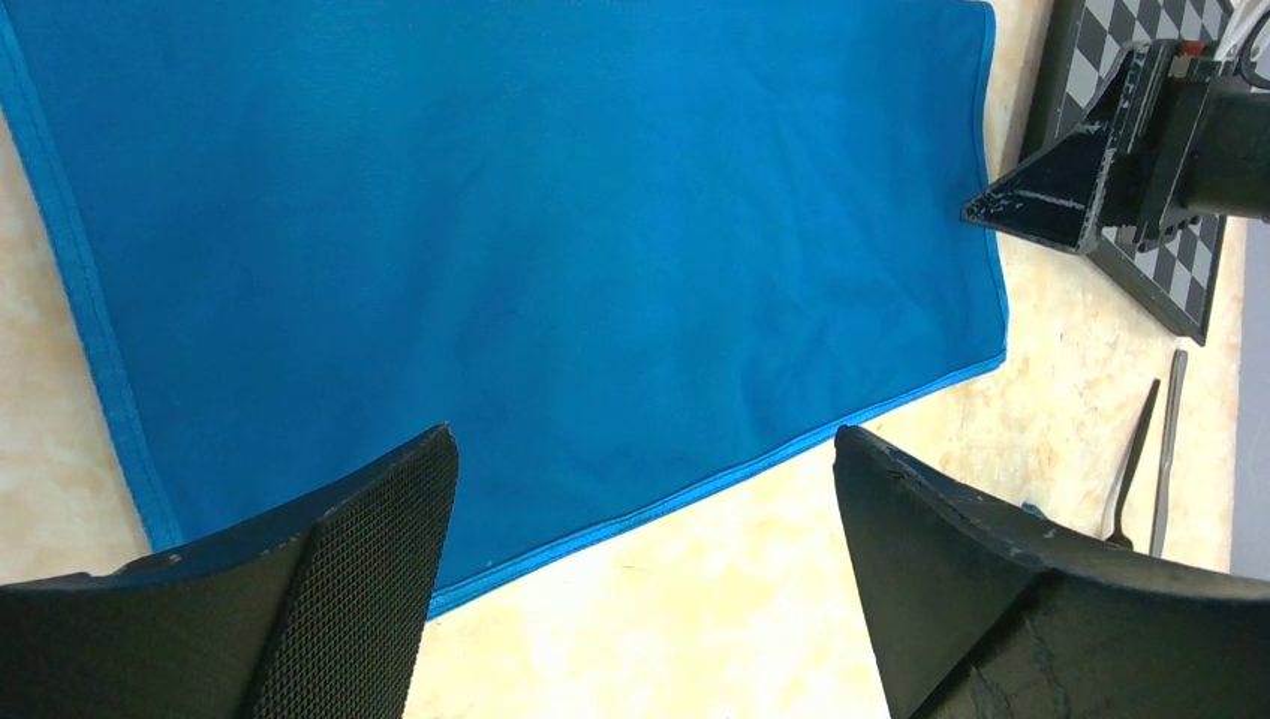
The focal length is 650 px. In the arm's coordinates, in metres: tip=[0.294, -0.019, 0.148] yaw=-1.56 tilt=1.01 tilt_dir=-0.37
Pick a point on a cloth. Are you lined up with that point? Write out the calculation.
Cloth: pixel (562, 225)
Spot straight below the gripper: (479, 417)
Gap right in the picture ≈ 0.034 m
Gap up in the picture ≈ 0.083 m
Picture right, in the arm's axes = (cos(yaw), sin(yaw)) = (cos(-1.56), sin(-1.56)) = (0.011, -1.000)
Picture up, in the arm's axes = (-sin(yaw), cos(yaw)) = (1.000, 0.011)
Move = gap right × picture right + gap up × picture up = 0.034 × (0.011, -1.000) + 0.083 × (1.000, 0.011) = (0.083, -0.033) m
Goal = tip + move = (0.294, -0.019) + (0.083, -0.033) = (0.377, -0.052) m
Distance to move = √(0.083² + (-0.033)²) = 0.089 m
Lined up (within 0.02 m)? 0.089 ≥ 0.02, so no
